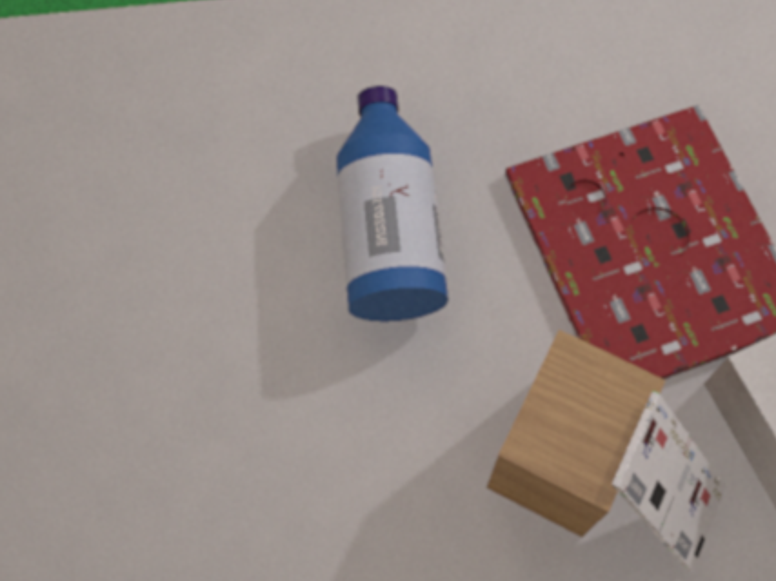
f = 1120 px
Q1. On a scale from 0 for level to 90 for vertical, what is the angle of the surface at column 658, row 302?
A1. 0 degrees

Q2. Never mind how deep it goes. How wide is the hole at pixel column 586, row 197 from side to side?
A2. 3.0 cm

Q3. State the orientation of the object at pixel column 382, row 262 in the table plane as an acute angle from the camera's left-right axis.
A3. 85 degrees

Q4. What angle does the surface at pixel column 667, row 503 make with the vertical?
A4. 33 degrees

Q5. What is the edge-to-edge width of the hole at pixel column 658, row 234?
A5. 4.4 cm

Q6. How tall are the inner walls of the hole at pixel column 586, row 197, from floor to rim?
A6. 0.5 cm

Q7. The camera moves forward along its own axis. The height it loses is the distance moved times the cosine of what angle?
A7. 20 degrees

